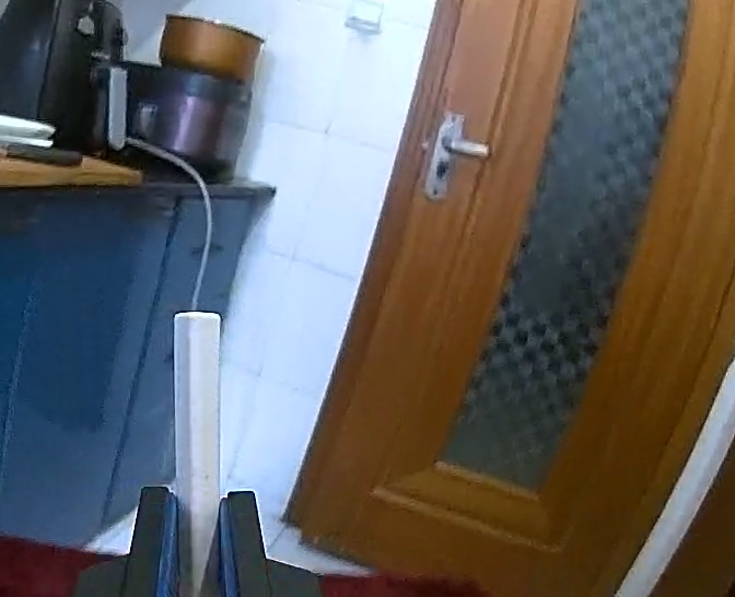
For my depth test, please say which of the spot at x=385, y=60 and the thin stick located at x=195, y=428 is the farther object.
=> the spot at x=385, y=60
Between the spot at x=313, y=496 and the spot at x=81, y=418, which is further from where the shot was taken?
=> the spot at x=313, y=496
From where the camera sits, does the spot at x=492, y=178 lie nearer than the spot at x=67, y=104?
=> no
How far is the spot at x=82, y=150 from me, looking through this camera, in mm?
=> approximately 1086 millimetres
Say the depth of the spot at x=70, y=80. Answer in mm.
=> approximately 1020 millimetres
